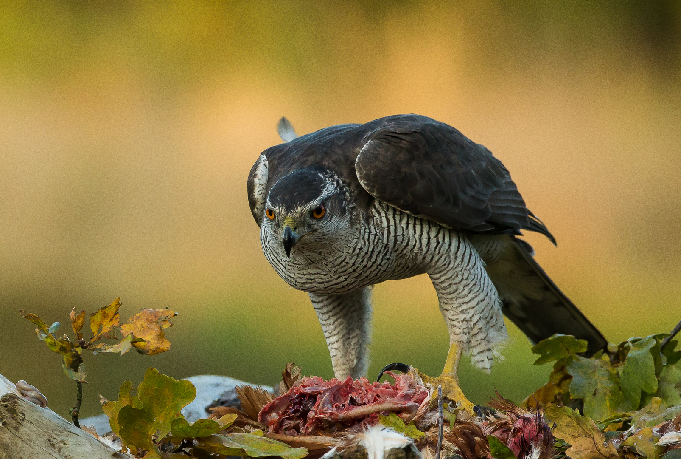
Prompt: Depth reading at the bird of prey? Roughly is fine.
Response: ~1.08 m.

